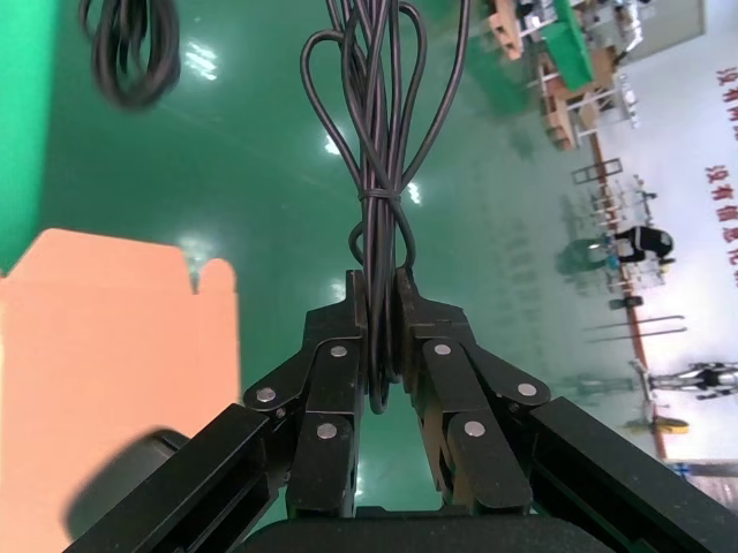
Q1. Roughly how far is the surface at (x=661, y=523) from the surface at (x=462, y=378) in the actual scene?
a) 1.5 cm
b) 6.5 cm
c) 4.0 cm
d) 2.5 cm
A1. c

Q2. i need the depth for the surface at (x=439, y=313)
a) 13.1 cm
b) 6.7 cm
A2. a

Q3. Checking: how far is the surface at (x=452, y=440) from my camera right now?
a) 8.5 cm
b) 5.4 cm
c) 13.3 cm
A3. a

Q4. Which of the surface at (x=462, y=378) and the surface at (x=0, y=380) is the camera farther from?
a) the surface at (x=0, y=380)
b) the surface at (x=462, y=378)
A4. a

Q5. Depth of the surface at (x=661, y=523) from the viewer?
a) 12.4 cm
b) 4.2 cm
c) 7.3 cm
A5. c

Q6. What's the z-distance of the surface at (x=495, y=463) from the camera?
a) 16.7 cm
b) 3.8 cm
c) 7.9 cm
d) 1.8 cm
A6. c

Q7. How far is the surface at (x=495, y=463) from the surface at (x=439, y=313)?
a) 10.0 cm
b) 18.2 cm
c) 32.9 cm
d) 5.6 cm
A7. d

